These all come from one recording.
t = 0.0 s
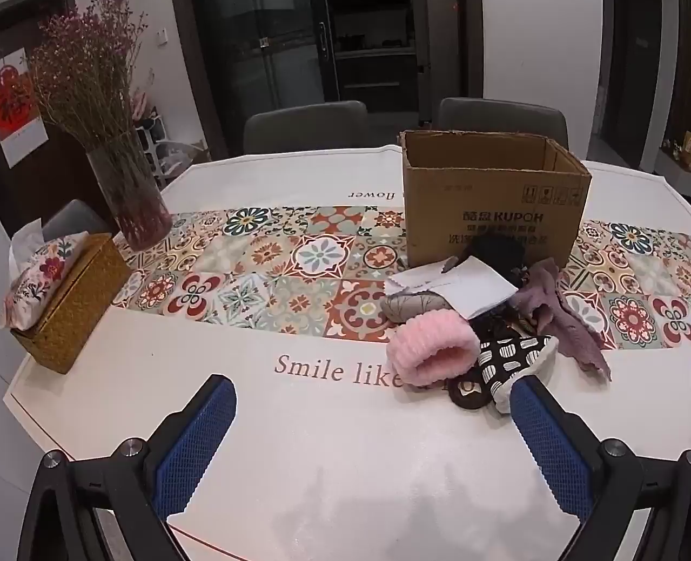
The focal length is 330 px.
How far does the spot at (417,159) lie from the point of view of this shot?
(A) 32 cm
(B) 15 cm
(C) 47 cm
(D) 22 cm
(C) 47 cm
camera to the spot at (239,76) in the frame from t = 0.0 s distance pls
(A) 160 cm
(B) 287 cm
(A) 160 cm
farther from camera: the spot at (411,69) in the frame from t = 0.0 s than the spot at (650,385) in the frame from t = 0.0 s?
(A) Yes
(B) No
(A) Yes
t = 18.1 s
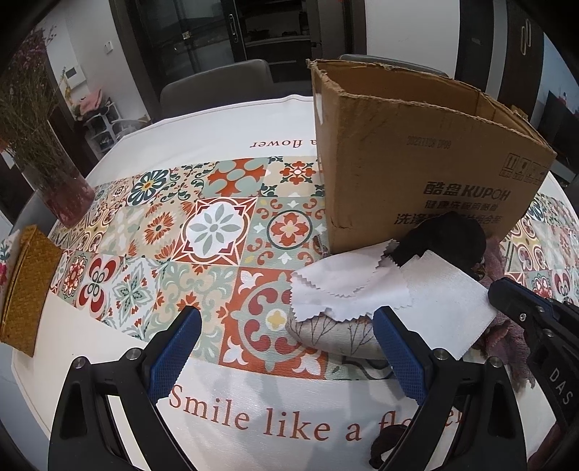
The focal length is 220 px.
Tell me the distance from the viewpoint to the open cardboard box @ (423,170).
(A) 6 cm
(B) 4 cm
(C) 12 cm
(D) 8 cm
(C) 12 cm
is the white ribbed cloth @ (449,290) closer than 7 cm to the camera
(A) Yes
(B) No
(B) No
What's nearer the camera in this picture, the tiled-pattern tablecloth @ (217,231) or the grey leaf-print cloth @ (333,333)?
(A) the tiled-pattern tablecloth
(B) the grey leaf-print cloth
(B) the grey leaf-print cloth
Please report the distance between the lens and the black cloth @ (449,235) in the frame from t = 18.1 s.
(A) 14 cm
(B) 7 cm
(A) 14 cm
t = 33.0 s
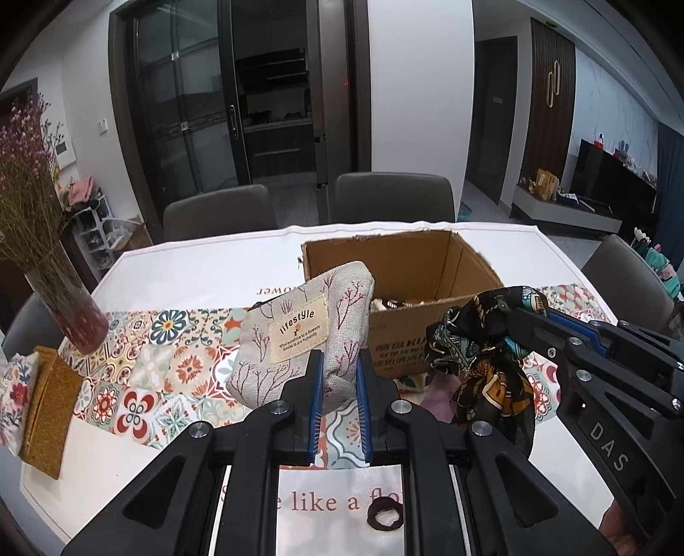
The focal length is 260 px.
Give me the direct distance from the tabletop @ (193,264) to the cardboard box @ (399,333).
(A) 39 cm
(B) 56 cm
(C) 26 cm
(B) 56 cm
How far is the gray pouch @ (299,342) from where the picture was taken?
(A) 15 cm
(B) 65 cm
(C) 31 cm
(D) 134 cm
(A) 15 cm
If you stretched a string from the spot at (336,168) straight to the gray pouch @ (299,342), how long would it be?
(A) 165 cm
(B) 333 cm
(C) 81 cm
(A) 165 cm
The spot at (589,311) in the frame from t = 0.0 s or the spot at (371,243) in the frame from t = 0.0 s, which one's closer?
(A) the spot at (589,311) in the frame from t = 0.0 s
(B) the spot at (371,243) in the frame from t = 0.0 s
(A) the spot at (589,311) in the frame from t = 0.0 s
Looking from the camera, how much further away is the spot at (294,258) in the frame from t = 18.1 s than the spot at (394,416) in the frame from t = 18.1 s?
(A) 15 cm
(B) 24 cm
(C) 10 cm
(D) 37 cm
(C) 10 cm
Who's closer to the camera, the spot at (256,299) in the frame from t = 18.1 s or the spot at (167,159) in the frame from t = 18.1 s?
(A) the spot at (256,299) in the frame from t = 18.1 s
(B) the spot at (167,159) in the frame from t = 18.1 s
(A) the spot at (256,299) in the frame from t = 18.1 s
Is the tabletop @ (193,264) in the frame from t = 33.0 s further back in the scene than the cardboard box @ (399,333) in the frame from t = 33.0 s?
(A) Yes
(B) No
(A) Yes
